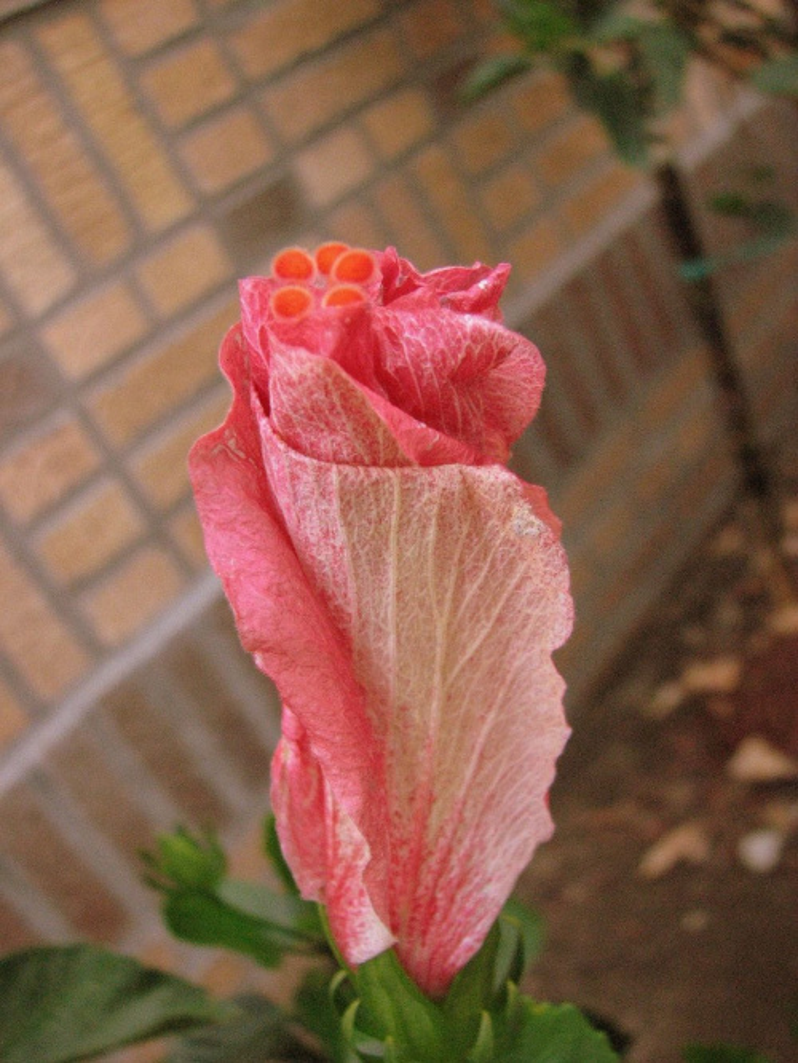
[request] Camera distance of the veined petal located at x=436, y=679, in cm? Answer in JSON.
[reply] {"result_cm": 16.3}
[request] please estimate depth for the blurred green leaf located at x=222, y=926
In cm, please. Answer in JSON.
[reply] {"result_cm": 22.9}
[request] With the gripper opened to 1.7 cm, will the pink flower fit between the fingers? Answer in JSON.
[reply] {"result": false}
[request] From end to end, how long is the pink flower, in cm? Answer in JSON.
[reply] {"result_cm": 7.5}
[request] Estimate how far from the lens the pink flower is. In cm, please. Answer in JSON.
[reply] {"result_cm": 15.9}
